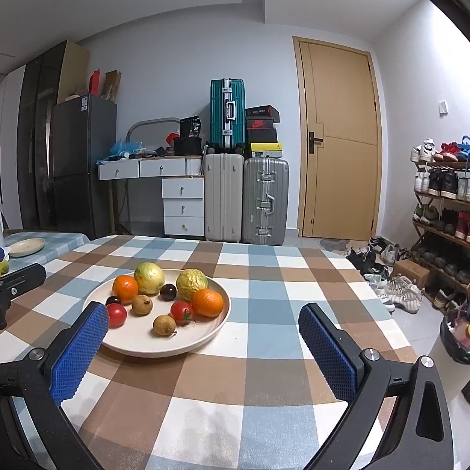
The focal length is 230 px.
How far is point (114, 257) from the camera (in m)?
0.514
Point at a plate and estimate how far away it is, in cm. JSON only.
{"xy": [135, 338], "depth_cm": 25.2}
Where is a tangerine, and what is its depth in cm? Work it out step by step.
Location: (206, 303)
Edges: (191, 297), (223, 308)
Span in the image = √((223 - 191)² + (308 - 297)²) = 34 px
Physical span ≈ 4.3 cm
Distance = focal length × physical span / span in the image = 230 × 4.3 / 34 = 29.1 cm
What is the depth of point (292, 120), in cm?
193.6
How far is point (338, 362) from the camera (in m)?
0.066
